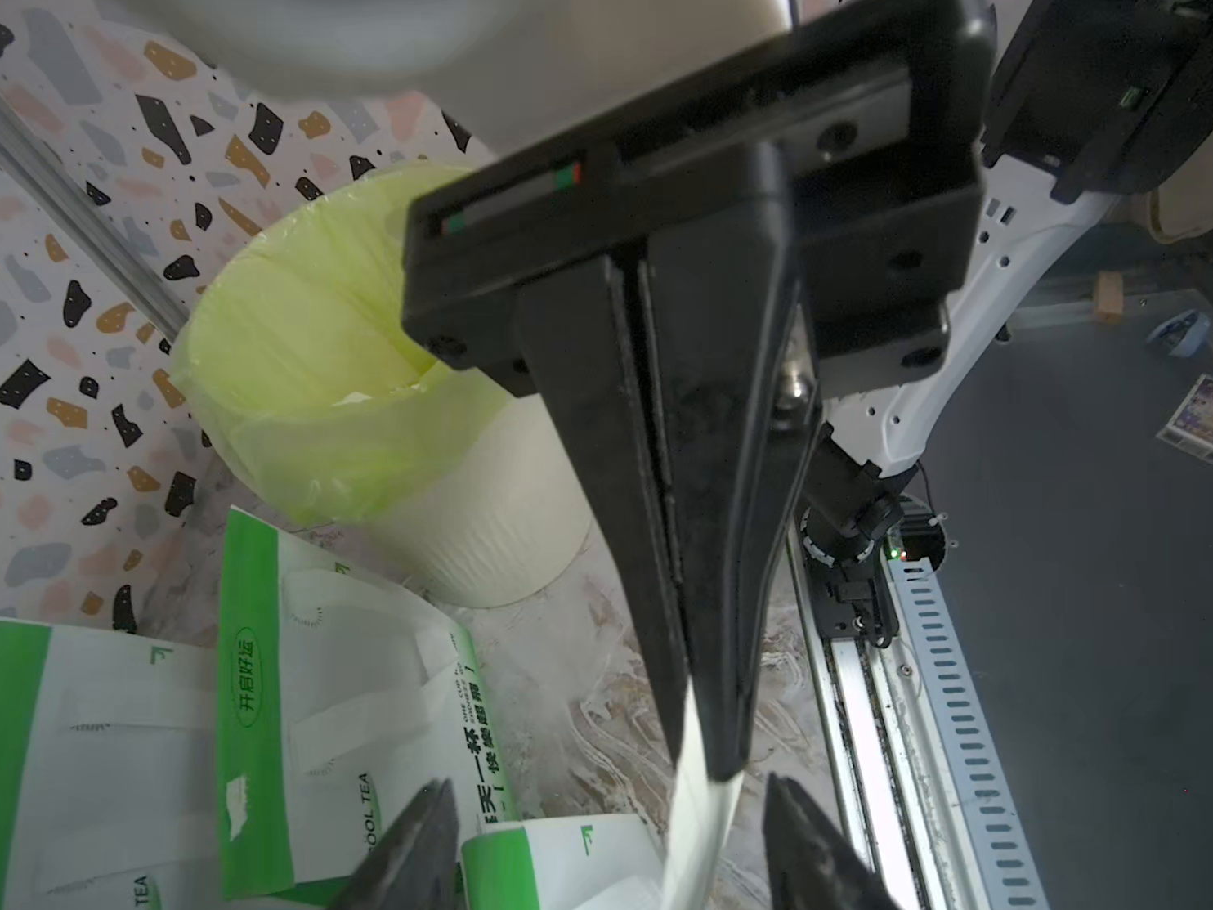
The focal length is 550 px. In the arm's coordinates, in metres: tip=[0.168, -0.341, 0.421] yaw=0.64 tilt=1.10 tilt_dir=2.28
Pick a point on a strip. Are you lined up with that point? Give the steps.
Strip: at (693, 843)
Spot straight below the gripper: (691, 898)
Gap right in the picture ≈ 0.013 m
Gap up in the picture ≈ -0.006 m (measured parallel to the ground, though from here the point appears above the landing spot)
Picture right, in the arm's axes = (cos(yaw), sin(yaw)) = (cos(0.64), sin(0.64)) = (0.802, 0.597)
Picture up, in the arm's axes = (-sin(yaw), cos(yaw)) = (-0.597, 0.802)
Move = gap right × picture right + gap up × picture up = 0.013 × (0.802, 0.597) + (-0.006) × (-0.597, 0.802) = (0.014, 0.003) m
New position = tip + move = (0.168, -0.341) + (0.014, 0.003) = (0.182, -0.338) m
Distance to move = √(0.014² + 0.003²) = 0.014 m
Lined up (within 0.02 m)? 0.014 < 0.02, so yes
